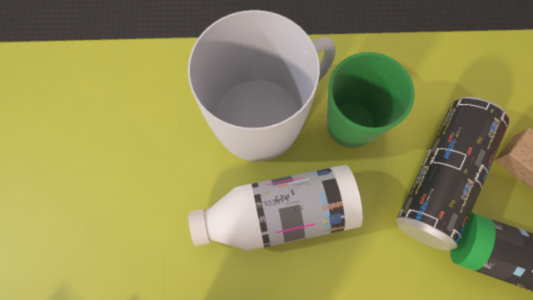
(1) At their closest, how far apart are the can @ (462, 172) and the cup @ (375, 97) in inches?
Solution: 1.8
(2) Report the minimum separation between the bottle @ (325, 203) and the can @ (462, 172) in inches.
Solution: 1.4
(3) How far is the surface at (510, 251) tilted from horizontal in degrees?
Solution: 6
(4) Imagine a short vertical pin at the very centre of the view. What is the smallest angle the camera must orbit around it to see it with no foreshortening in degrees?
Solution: 74
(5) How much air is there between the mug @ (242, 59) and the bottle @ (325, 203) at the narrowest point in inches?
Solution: 0.9
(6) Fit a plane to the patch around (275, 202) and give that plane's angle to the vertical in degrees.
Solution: 81
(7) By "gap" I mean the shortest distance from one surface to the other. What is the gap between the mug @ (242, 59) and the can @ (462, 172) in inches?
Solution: 4.4
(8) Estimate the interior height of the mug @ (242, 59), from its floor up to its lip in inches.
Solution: 4.2
